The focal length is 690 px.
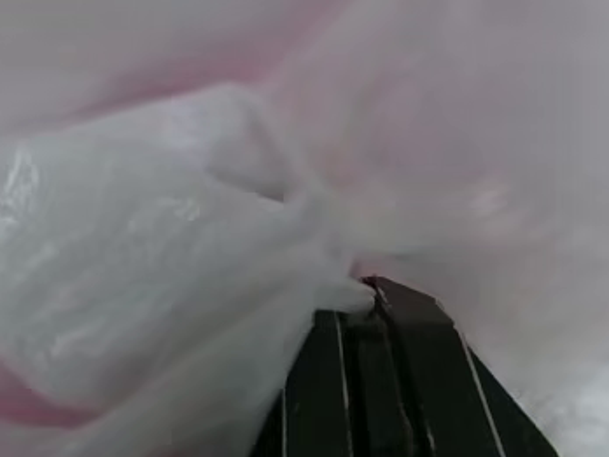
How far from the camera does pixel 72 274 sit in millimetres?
73

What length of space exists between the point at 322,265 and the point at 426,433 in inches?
0.89

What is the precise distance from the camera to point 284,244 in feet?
0.25

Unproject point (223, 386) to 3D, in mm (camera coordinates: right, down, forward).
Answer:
(-8, 15, 66)

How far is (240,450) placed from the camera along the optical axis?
62 mm

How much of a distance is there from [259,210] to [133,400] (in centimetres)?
2.5

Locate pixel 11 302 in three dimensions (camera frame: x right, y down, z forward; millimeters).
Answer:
(-32, 8, 73)

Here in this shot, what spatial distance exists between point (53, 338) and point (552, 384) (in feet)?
0.25

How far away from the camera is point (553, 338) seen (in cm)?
10.8

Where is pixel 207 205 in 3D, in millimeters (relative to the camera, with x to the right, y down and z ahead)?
(-11, -2, 76)

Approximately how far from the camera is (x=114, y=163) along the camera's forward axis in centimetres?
7.8

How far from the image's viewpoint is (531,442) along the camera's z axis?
0.207 feet

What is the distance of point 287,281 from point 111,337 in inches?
0.76

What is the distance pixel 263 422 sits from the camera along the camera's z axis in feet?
0.21

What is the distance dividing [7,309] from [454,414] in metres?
0.05

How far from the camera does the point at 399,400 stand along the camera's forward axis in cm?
6.5

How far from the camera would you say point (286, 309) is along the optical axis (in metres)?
0.07

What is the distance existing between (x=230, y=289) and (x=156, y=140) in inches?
0.88
